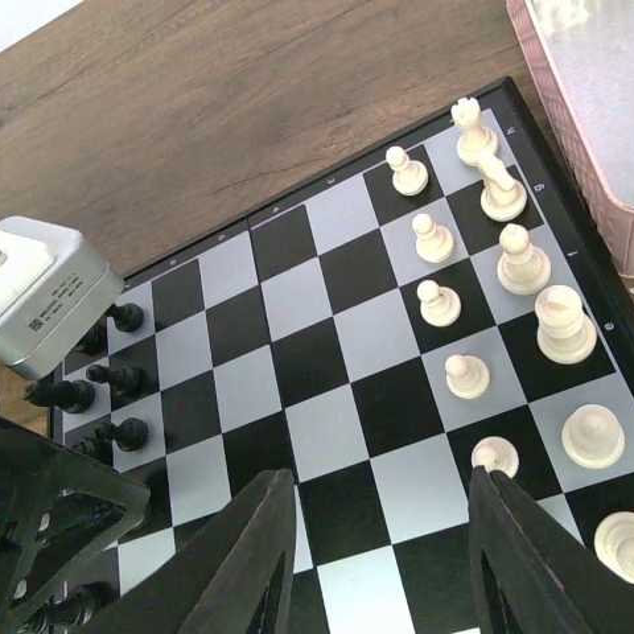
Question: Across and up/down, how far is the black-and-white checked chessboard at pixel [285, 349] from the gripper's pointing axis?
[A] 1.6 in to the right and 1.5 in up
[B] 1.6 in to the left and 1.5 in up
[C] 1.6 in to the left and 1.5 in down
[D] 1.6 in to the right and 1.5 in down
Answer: [C] 1.6 in to the left and 1.5 in down

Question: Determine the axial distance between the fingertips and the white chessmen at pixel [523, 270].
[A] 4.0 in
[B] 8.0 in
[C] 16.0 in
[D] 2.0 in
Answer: [A] 4.0 in

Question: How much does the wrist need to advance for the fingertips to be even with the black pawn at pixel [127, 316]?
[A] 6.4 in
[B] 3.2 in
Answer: [A] 6.4 in

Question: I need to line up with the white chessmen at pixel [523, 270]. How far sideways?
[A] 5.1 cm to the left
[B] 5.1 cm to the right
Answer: [B] 5.1 cm to the right

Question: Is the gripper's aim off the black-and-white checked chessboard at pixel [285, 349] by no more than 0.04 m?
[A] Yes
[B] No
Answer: [B] No

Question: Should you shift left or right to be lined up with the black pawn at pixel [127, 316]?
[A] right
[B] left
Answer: [B] left

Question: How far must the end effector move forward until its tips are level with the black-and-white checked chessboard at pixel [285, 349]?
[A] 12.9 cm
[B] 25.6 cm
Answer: [A] 12.9 cm

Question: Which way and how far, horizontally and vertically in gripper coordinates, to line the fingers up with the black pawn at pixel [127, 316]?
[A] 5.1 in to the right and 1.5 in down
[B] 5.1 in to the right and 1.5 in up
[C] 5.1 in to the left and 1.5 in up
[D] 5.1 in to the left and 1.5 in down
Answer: [D] 5.1 in to the left and 1.5 in down

